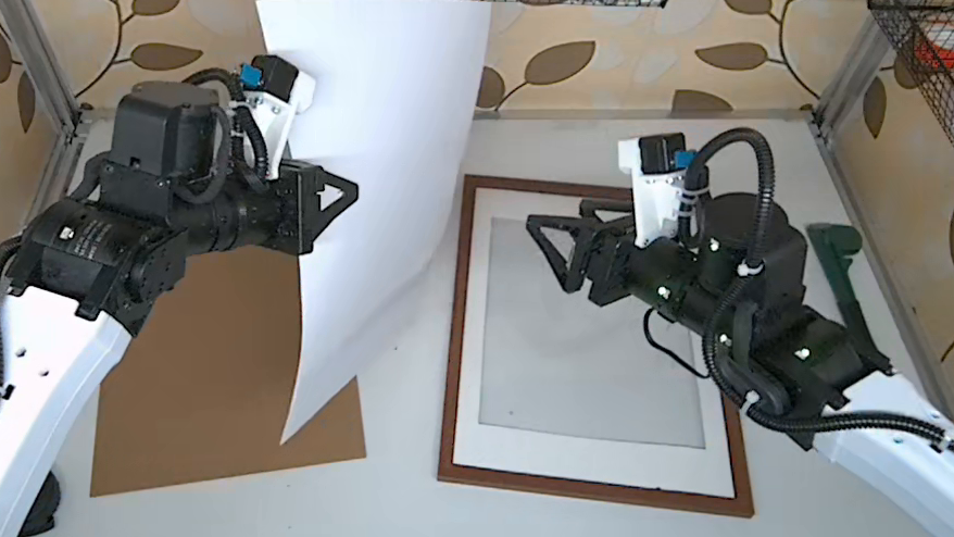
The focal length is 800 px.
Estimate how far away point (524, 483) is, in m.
0.877
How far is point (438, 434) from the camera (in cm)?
90.7
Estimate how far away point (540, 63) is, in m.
1.199
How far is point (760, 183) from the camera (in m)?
0.526
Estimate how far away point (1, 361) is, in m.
0.438
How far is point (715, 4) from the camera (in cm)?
111.0
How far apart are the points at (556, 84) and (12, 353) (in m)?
0.937
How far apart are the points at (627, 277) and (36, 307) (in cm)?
44.9
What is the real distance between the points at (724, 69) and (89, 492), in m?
1.032
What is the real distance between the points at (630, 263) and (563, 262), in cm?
5.9
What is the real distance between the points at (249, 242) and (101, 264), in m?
0.143
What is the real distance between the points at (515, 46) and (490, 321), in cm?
40.2
